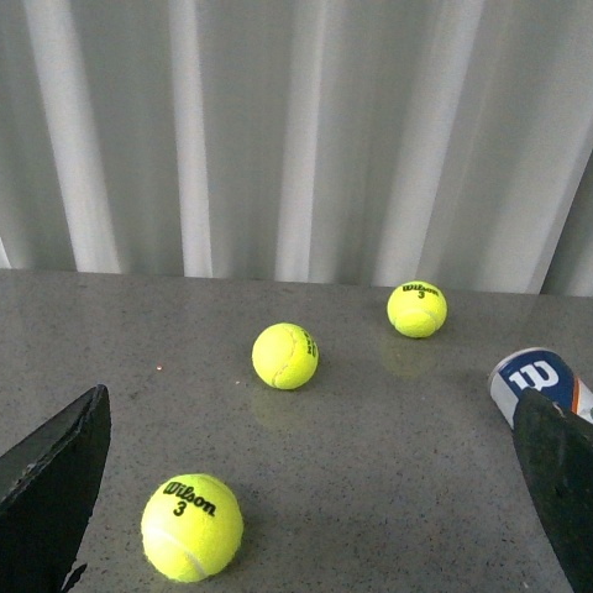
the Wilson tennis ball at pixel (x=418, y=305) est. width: 6.7 centimetres
